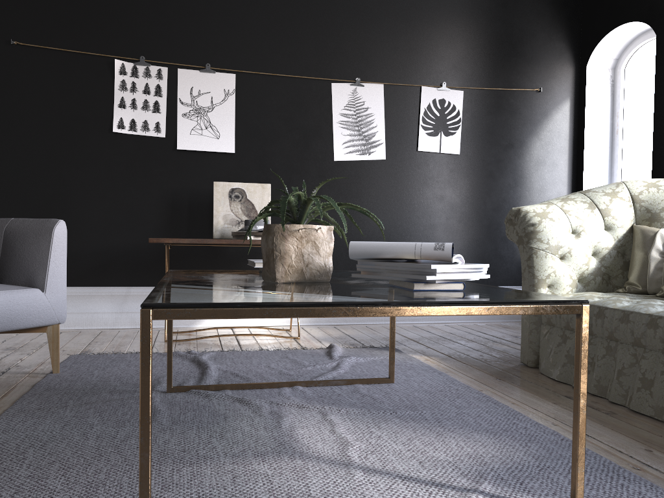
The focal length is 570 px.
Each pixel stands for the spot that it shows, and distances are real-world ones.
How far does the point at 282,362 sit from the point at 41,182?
2.49m

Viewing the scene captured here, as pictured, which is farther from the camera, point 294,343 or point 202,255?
point 202,255

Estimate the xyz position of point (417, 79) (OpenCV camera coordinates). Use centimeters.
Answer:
(75, -160, 506)

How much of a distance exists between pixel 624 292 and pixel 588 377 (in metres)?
0.66

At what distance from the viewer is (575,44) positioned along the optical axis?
5428 millimetres

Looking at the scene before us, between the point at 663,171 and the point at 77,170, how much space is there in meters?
4.54

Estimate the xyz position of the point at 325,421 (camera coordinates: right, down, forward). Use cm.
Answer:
(-3, 62, 223)

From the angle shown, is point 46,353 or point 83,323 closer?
point 46,353

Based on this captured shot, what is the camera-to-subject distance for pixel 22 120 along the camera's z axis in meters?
4.33

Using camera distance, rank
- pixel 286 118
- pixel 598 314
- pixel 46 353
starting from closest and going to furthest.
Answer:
pixel 598 314
pixel 46 353
pixel 286 118

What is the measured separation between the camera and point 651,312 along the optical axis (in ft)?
8.16

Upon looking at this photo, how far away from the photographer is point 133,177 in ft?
14.9

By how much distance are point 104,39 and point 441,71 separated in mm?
2812

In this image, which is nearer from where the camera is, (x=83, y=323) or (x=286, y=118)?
(x=83, y=323)

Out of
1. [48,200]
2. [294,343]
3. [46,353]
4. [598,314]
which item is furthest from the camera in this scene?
[48,200]

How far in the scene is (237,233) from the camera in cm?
419

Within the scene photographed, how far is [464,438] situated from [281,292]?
99cm

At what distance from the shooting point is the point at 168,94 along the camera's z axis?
457cm

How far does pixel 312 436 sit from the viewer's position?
6.77 feet

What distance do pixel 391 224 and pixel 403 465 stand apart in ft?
11.2

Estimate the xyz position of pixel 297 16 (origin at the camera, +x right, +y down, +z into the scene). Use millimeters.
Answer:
(-284, -2036, 4797)

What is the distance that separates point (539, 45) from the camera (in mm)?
5340

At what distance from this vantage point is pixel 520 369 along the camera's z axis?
129 inches
